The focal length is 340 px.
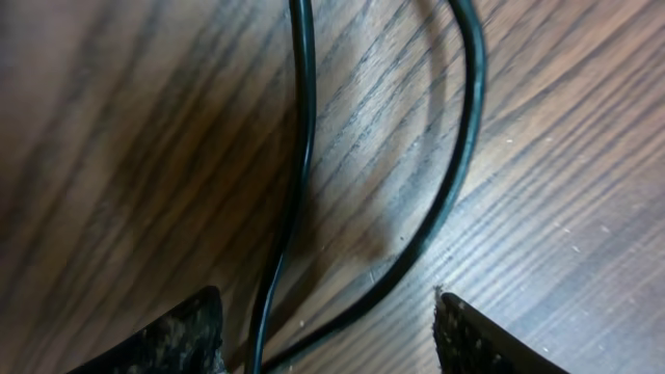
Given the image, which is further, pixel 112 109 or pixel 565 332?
pixel 565 332

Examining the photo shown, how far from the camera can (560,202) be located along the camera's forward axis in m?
0.117

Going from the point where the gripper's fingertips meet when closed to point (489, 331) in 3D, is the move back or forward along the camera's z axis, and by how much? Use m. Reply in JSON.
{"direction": "back", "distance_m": 0.026}

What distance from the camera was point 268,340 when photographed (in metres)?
0.113

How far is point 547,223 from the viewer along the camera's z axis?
0.119m

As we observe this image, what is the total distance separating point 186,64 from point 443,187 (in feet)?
0.263

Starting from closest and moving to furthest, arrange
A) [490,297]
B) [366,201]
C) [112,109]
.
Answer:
[112,109], [366,201], [490,297]

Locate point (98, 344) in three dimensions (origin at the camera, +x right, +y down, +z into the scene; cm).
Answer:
(-7.2, 4.8, 10.3)

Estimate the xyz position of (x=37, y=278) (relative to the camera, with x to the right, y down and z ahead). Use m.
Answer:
(-0.082, 0.025, 0.093)

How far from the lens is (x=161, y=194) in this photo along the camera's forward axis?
9.2 cm

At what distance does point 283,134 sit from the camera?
0.092 metres

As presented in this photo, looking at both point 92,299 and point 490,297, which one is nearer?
point 92,299

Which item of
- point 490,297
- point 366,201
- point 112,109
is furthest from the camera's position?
point 490,297

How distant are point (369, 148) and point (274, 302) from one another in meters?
0.058

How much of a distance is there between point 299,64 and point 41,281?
93mm

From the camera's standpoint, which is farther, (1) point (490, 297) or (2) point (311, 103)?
(1) point (490, 297)

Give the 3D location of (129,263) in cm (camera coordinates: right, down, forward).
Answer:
(-5.9, 2.2, 9.6)

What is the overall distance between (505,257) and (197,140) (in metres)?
0.109

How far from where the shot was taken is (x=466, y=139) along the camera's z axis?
0.333 feet

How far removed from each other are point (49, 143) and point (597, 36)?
154 millimetres

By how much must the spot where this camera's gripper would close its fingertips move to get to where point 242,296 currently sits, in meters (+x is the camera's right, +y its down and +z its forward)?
(-0.028, 0.001, 0.011)

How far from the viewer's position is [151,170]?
0.292 feet

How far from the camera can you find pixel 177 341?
0.227 ft

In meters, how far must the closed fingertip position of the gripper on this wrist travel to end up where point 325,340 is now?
0.030

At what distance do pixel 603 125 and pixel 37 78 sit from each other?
0.161 meters

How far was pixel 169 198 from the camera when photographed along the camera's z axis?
92 mm

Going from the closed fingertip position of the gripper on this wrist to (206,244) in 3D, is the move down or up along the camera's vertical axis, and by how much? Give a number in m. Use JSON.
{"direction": "up", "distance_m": 0.017}
